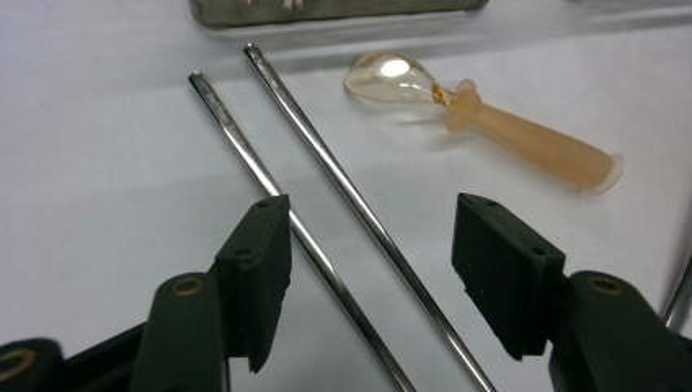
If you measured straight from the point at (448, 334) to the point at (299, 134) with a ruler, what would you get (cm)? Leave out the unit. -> 10
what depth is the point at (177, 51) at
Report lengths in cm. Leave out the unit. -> 15
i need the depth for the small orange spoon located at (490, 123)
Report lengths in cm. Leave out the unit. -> 16
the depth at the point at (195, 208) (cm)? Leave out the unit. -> 14
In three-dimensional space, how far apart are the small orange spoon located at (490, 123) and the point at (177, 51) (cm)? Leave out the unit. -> 14
